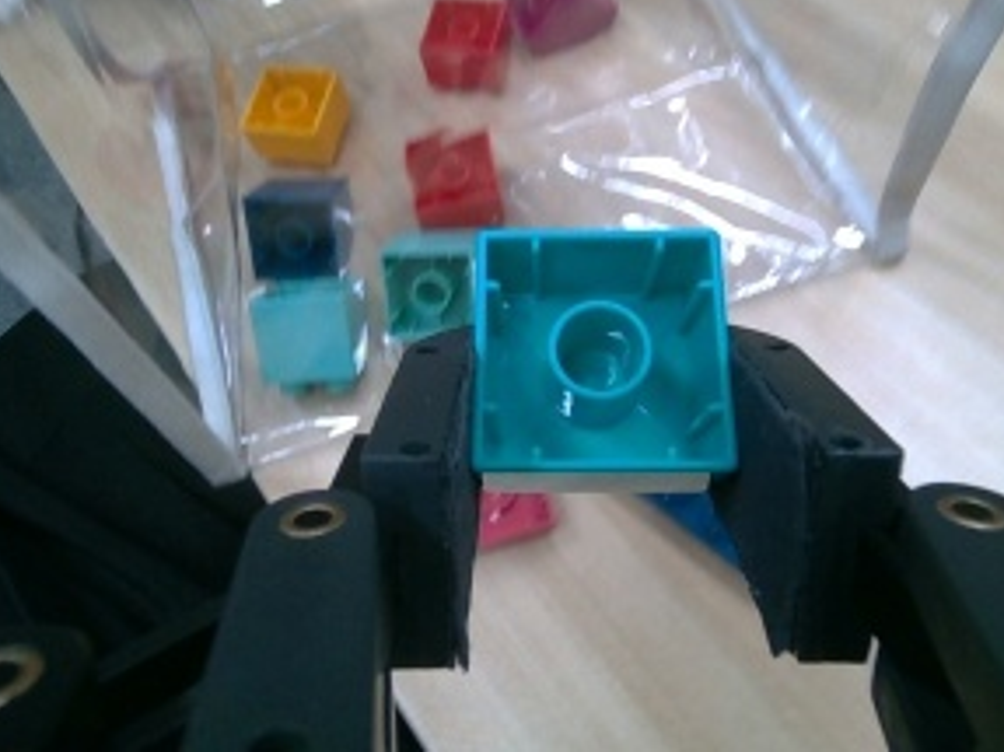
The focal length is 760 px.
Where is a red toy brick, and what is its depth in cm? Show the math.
Location: (453, 166)
Endpoints: (411, 180), (495, 180)
Span in the image = 495 - 411 = 84 px
Physical span ≈ 3.1 cm
Depth = focal length × physical span / span in the image = 760 × 3.1 / 84 = 28.0 cm
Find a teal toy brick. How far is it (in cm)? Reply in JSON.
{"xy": [578, 274], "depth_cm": 10.1}
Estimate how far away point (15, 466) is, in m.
0.31
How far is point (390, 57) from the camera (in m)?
0.34
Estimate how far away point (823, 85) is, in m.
0.30
